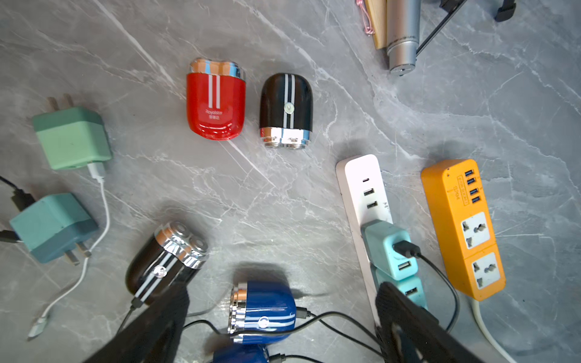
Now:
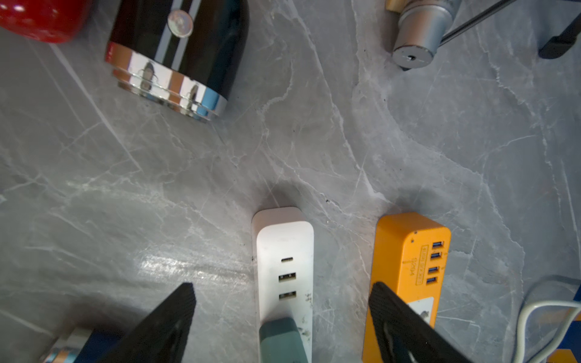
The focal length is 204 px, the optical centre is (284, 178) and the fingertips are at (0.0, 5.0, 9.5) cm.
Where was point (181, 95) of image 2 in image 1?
[296, 138]
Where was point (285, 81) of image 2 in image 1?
[333, 112]
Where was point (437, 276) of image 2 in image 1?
[479, 196]
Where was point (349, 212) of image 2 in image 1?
[397, 174]
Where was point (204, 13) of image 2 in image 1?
[297, 98]
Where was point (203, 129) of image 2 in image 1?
[299, 153]
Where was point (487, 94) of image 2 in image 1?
[467, 62]
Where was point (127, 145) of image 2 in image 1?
[266, 175]
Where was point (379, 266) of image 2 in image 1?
[433, 204]
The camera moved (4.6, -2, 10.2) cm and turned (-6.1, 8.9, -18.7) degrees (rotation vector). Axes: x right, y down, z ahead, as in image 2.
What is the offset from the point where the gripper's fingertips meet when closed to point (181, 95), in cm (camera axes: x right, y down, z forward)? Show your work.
Match in image 1: (296, 138)
Lens distortion: small
Without the rotation = (296, 138) rotated by (6.1, -8.9, 18.7) degrees = (281, 116)
Disparity in x = 281 - 181 = 100 px
Pixels from centre = 281 - 284 = -3 px
Depth = (focal length * move right - pixels from centre * move ahead) / disparity = (204 * 4.6 - (-3) * 10.2) / 100 = (938.4 - (-30.6)) / 100 = 969 / 100 = 9.7 cm
Right of the camera ≈ -4.9 cm
Down from the camera ≈ -3.7 cm
From the fingertips = (right, down, depth) - fingertips = (-4.9, -3.7, 9.7) - (0.0, 5.0, 9.5) = (-4.9, -8.7, 0.2) cm
Would closing now pinch that exact spot? no
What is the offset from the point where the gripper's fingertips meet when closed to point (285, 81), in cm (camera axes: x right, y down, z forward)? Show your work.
Match in image 1: (333, 112)
Lens distortion: small
Without the rotation = (333, 112) rotated by (6.1, -8.9, 18.7) degrees = (324, 105)
Disparity in x = 324 - 285 = 39 px
Pixels from centre = 324 - 284 = 40 px
Depth = (focal length * move right - pixels from centre * move ahead) / disparity = (204 * 4.6 - 40 * 10.2) / 39 = (938.4 - 408) / 39 = 530.4 / 39 = 13.6 cm
Right of the camera ≈ 0.1 cm
Down from the camera ≈ -6.1 cm
From the fingertips = (right, down, depth) - fingertips = (0.1, -6.1, 13.6) - (0.0, 5.0, 9.5) = (0.1, -11.1, 4.1) cm
Would closing now pinch that exact spot? no
